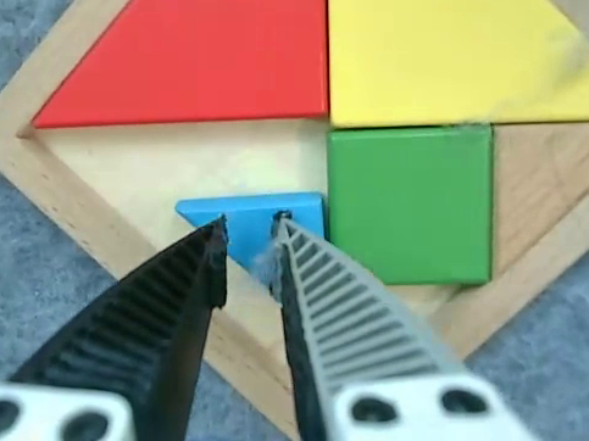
Measured side to side, is the green square @ (409,188) larger than 0.06 m? Answer: No
I'm wondering how far the green square @ (409,188) is from the red triangle @ (220,39). Tell me briefly. Answer: Straight line: 0.052 m.
